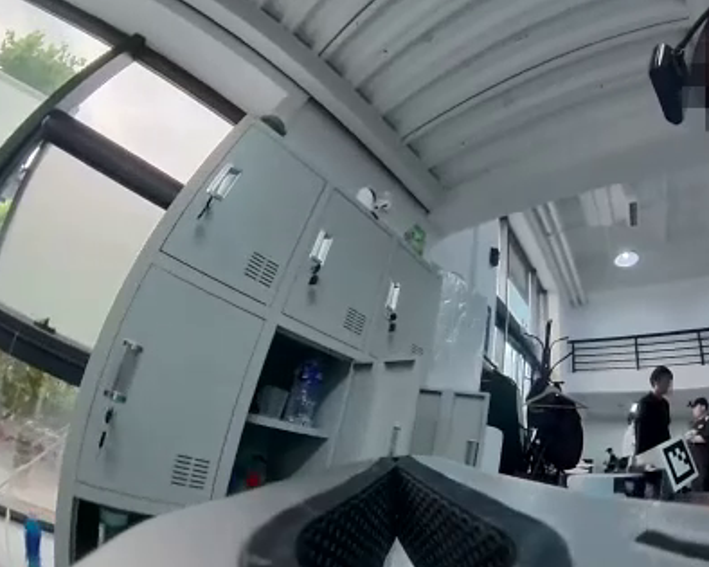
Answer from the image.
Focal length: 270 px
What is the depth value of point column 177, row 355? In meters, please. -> 0.476 meters.
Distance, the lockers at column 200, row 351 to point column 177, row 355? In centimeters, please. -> 4.6 centimeters.
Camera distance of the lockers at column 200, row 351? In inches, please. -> 19.9 inches.
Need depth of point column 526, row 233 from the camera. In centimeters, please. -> 429.3 centimeters.
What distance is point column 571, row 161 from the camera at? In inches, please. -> 47.5 inches.
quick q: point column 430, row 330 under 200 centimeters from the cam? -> Yep.
